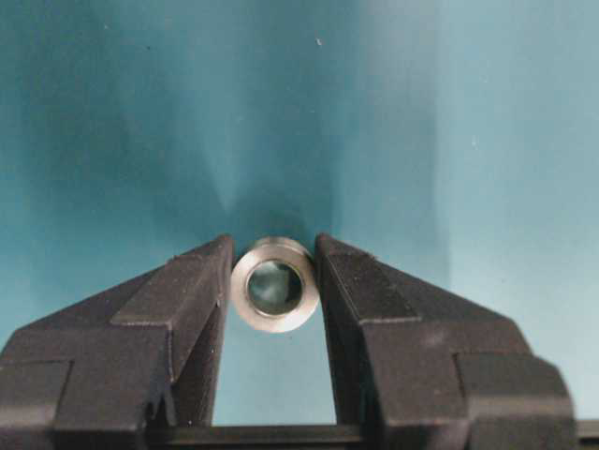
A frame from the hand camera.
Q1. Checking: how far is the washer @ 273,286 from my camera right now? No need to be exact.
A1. roughly 6 inches

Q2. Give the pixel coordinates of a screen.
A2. no screen in view

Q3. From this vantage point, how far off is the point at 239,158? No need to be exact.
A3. roughly 6 inches

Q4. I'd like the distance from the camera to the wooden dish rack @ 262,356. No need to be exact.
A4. can't see any wooden dish rack

